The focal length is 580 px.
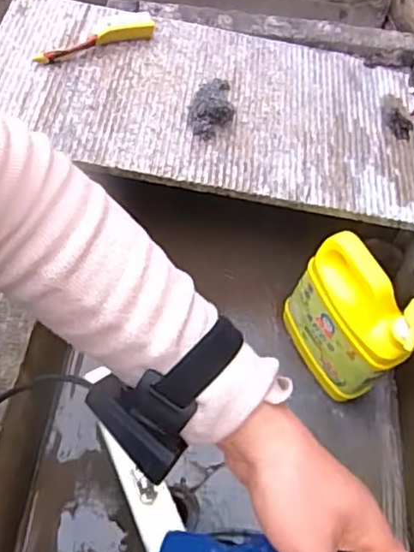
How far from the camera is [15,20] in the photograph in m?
0.744

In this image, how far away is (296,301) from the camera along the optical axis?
78.3 centimetres

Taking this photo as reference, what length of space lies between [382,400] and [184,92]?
0.485 metres

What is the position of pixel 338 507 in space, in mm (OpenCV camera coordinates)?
(71, 121, 353)

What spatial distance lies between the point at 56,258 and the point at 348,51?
66.6 centimetres

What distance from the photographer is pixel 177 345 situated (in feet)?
1.106

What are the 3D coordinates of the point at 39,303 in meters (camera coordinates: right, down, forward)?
(-0.094, 0.013, 0.332)

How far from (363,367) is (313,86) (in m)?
0.374

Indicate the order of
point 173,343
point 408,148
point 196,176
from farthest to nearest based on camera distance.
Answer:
point 408,148, point 196,176, point 173,343

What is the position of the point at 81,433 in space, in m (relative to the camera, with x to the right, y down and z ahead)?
(-0.156, 0.186, 0.766)

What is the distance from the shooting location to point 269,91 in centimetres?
76.4

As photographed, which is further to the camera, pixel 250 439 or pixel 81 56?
pixel 81 56

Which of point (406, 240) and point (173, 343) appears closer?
point (173, 343)

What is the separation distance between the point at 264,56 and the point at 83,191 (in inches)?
22.36

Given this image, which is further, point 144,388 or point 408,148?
point 408,148

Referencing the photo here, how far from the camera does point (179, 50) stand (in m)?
0.775

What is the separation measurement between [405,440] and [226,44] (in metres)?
0.563

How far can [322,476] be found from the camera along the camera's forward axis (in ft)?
1.160

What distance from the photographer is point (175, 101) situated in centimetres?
72.3

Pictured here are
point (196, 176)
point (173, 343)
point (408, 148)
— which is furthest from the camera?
point (408, 148)

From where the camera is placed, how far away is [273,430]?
353 mm

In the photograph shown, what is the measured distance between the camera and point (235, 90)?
0.753 m

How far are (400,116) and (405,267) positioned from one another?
20.7cm
